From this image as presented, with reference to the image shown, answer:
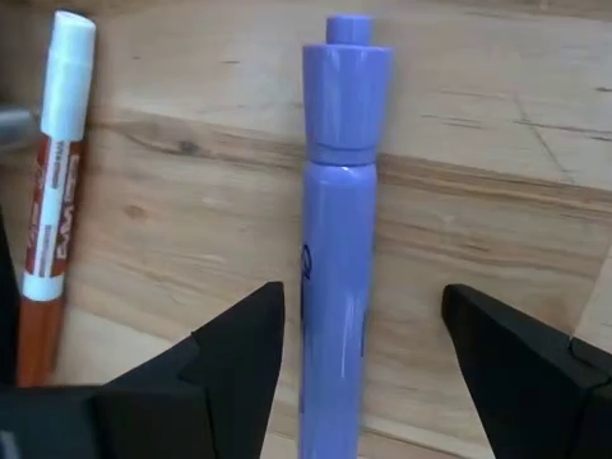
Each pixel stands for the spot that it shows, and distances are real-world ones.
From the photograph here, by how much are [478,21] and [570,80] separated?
2.2 centimetres

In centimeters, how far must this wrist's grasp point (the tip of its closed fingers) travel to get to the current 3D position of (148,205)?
7.3

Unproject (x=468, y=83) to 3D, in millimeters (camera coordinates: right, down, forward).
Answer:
(34, -31, 85)

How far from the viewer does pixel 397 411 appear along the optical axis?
0.125m

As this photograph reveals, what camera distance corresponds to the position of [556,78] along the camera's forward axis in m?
0.079

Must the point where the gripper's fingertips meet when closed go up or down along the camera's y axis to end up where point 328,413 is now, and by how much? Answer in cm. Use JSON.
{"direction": "down", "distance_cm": 2.8}

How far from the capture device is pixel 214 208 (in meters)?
0.118

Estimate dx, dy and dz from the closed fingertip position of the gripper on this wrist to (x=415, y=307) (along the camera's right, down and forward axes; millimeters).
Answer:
(11, 1, 1)

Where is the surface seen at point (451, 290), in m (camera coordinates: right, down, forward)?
(0.037, 0.015, 0.102)

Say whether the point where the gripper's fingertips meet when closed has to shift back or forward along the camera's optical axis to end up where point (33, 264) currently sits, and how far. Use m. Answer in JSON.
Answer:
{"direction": "forward", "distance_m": 0.026}

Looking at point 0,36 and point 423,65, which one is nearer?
point 423,65

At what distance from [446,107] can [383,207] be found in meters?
0.028

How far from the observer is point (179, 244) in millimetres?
128

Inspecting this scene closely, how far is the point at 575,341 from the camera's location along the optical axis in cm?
7.1

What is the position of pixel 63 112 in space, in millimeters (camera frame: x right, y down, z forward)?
(-64, -31, 114)

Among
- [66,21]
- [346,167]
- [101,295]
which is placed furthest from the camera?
[101,295]

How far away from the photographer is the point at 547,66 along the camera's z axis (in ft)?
0.258

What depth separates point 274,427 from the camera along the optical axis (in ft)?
0.478

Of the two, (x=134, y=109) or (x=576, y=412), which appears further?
(x=134, y=109)

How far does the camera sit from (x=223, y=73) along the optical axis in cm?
10.2

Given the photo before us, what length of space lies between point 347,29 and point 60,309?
5.32 inches

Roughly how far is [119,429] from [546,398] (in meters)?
0.063

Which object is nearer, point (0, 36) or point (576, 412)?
point (576, 412)

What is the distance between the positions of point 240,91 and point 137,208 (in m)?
0.051

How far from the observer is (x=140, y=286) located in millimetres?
140

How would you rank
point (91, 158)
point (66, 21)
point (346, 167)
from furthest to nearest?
point (91, 158)
point (66, 21)
point (346, 167)
